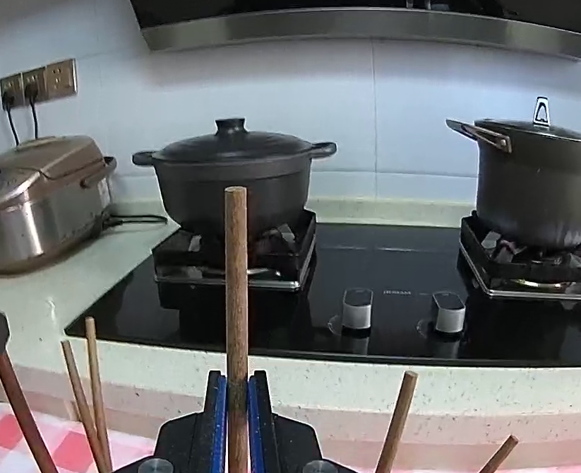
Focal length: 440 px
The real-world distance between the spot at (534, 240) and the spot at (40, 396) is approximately 67.3 cm.
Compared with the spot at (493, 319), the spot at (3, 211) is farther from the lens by 12.7 cm.
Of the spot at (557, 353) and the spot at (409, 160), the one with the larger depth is the spot at (409, 160).
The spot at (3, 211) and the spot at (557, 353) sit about 82.6 cm from each other.
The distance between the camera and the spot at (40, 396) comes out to 45.0 cm.
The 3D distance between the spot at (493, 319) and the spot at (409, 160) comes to 46.5 cm.
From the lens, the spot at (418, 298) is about 54.5 cm away.
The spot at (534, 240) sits 52.7 cm from the camera.
